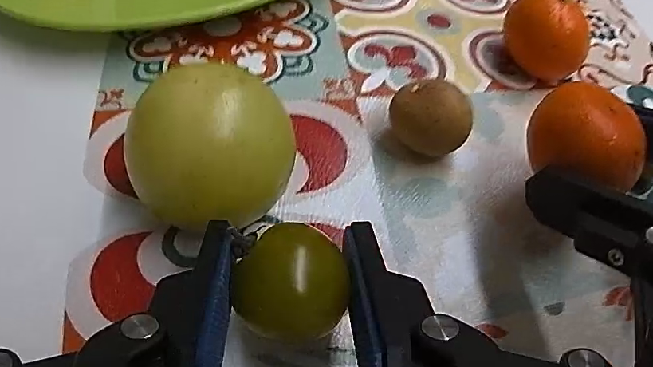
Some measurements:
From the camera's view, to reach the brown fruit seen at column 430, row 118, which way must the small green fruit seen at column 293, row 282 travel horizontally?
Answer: right
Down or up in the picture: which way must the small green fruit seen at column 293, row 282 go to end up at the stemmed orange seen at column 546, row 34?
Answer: up
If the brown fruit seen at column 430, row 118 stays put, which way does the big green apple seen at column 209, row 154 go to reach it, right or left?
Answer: right
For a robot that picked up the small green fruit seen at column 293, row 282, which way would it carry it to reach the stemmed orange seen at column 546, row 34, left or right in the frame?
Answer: right
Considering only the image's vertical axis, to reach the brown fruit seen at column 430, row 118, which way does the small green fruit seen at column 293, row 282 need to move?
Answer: up
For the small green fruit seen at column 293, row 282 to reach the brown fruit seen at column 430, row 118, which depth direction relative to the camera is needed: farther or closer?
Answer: farther
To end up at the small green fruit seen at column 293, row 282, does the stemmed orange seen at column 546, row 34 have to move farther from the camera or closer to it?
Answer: closer
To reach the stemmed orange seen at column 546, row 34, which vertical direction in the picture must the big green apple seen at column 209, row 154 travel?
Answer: up
